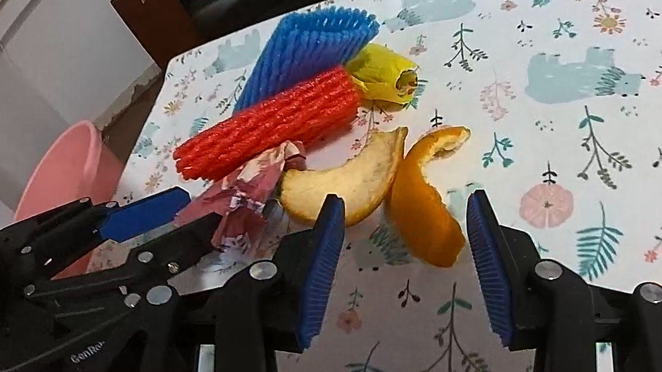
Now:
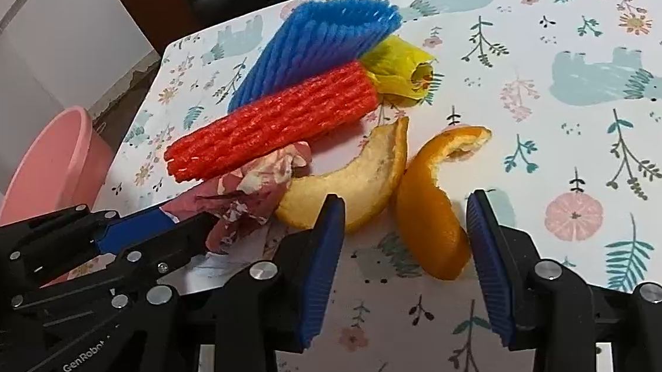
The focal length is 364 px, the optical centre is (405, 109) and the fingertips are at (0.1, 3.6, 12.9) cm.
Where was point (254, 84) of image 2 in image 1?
[252, 92]
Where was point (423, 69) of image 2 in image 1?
[408, 76]
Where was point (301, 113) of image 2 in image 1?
[292, 112]
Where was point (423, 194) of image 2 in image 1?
[414, 189]
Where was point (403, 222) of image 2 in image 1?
[396, 215]
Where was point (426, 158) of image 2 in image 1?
[416, 158]
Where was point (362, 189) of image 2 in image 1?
[359, 186]
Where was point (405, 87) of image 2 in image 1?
[391, 93]
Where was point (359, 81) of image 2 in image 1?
[342, 81]
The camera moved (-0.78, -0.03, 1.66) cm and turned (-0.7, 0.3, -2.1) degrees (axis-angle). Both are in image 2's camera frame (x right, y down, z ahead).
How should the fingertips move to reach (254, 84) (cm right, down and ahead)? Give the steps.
Same point in image 1: (252, 92)
Lens distortion: small
Without the rotation = (252, 92) rotated by (0.7, -0.3, 2.1) degrees = (250, 82)
Parallax in x = 250 - 254 = -4 px, too small to triangulate
Depth by eye ~ 15.1 cm
Right of the camera ~ -6.7 cm
Down from the camera ~ -1.1 cm
Offset = (right, down, depth) - fingertips = (-6.7, -1.1, 15.1) - (0.1, 3.6, 12.9) = (-6.8, -4.7, 2.2) cm
Between the fingers? no
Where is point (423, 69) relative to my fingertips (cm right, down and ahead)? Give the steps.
Same point in image 1: (408, 76)
Lens distortion: small
Without the rotation = (408, 76) rotated by (0.7, -0.3, 2.1) degrees = (407, 72)
Parallax in x = 407 - 423 = -16 px
Pixels from centre = 407 - 405 = 2 px
Depth = (focal length * move right - pixels from centre * move ahead) / parallax = (364 * (-0.78) - 2 * 1.66) / (-16) = (-283.92 - 3.32) / (-16) = -287.24 / (-16) = 18.0 cm
Right of the camera = (x - centre x) * depth / focal length = (423 - 405) * 18.0 / 364 = 0.9 cm
Down from the camera = (y - centre y) * depth / focal length = (69 - 109) * 18.0 / 364 = -2.0 cm
Offset = (right, down, depth) - fingertips = (0.9, -2.0, 18.0) - (0.1, 3.6, 12.9) = (0.8, -5.6, 5.1) cm
Between the fingers? no
